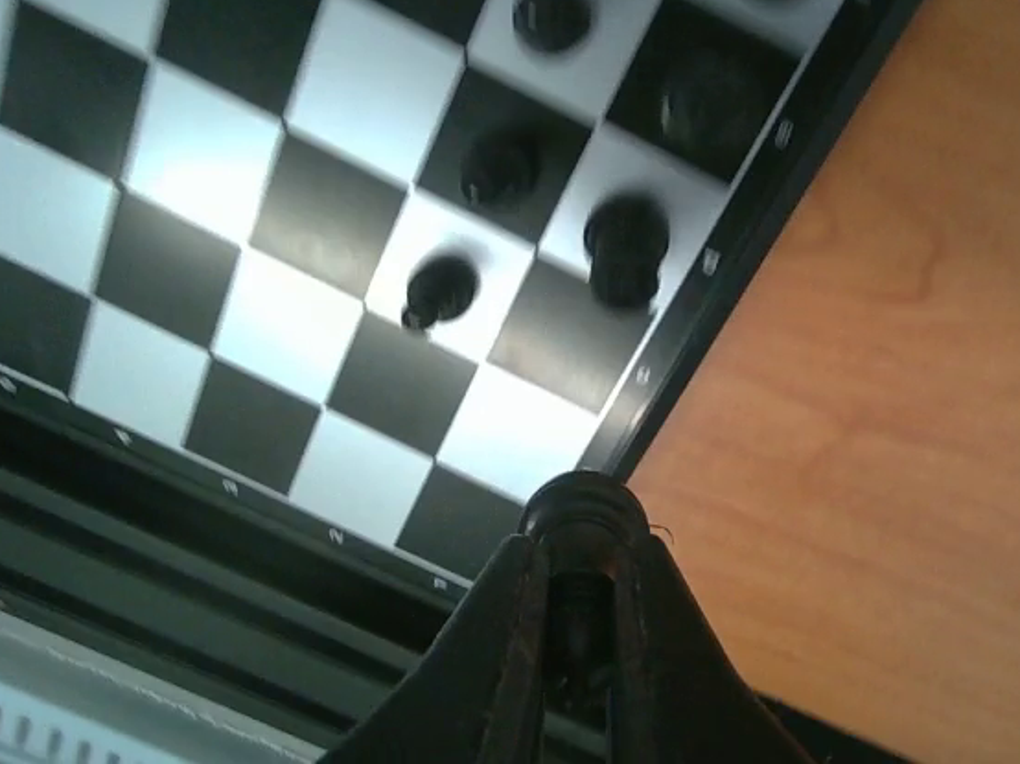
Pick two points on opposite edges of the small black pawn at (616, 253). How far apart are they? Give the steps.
Physical size ≈ 1.7 cm
Opposite edges: (588, 253), (665, 253)
Apparent size = 665 - 588 = 77 px
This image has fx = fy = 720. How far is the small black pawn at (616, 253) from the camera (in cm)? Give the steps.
Depth = focal length * physical size / apparent size = 720 * 1.7 / 77 = 15.9 cm
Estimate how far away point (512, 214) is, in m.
0.164
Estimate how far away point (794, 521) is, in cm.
20.4
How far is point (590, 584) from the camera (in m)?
0.089
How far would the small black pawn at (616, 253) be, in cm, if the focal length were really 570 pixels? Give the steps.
Depth = focal length * physical size / apparent size = 570 * 1.7 / 77 = 12.6 cm
